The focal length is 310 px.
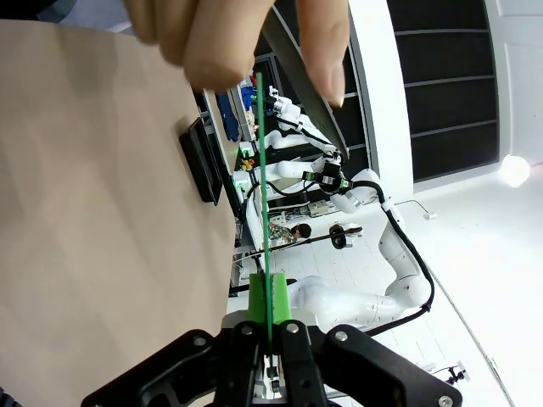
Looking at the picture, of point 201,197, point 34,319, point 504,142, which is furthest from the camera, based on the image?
point 504,142

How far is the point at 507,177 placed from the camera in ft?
8.18

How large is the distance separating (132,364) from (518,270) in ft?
13.84

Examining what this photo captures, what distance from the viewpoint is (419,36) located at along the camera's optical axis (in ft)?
13.20

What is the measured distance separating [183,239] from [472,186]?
226.00 inches

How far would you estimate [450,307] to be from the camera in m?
2.86

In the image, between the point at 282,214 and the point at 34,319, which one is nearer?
the point at 34,319

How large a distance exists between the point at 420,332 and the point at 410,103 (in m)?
3.60

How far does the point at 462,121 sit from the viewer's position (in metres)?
4.68

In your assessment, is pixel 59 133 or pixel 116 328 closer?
pixel 59 133

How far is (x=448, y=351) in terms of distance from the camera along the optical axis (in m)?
2.40

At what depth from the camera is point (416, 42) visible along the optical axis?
4.08 m

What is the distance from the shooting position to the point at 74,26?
0.27m

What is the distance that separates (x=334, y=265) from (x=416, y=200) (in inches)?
77.82

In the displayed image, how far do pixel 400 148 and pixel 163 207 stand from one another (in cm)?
485.4

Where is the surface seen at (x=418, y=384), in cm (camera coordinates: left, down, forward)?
(-4.3, 5.1, 7.1)

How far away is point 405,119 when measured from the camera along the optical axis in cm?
444.1

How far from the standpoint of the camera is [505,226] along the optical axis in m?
3.63

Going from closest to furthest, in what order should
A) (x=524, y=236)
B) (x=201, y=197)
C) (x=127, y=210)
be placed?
1. (x=127, y=210)
2. (x=201, y=197)
3. (x=524, y=236)

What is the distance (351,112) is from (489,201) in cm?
281.3

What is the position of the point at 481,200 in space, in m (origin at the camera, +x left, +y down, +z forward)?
(-3.572, -0.131, 4.353)

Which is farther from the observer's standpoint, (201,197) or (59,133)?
(201,197)

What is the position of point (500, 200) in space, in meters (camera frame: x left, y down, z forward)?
(-3.889, -0.131, 4.183)
